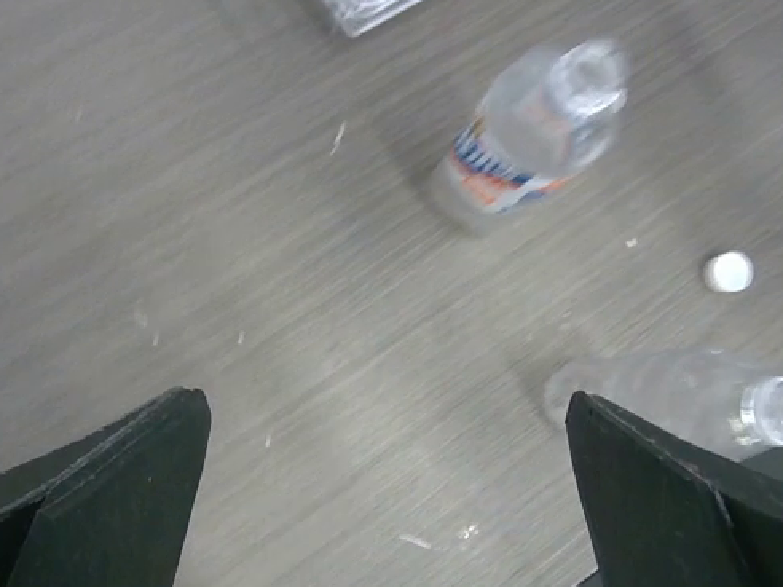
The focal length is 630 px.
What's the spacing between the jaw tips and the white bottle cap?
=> 43.7 cm
